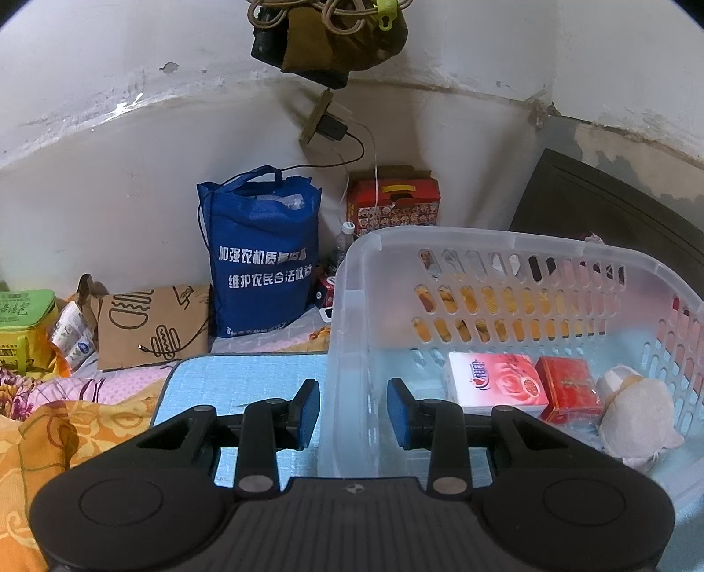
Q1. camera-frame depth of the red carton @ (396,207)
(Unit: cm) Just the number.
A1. 82.9

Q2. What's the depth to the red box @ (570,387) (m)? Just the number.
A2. 0.198

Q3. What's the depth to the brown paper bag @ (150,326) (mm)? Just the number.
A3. 673

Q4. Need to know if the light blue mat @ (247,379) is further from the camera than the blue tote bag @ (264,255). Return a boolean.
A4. false

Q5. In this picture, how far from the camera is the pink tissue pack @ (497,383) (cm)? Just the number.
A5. 21.1

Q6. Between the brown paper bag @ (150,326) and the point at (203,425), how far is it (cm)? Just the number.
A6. 74.2

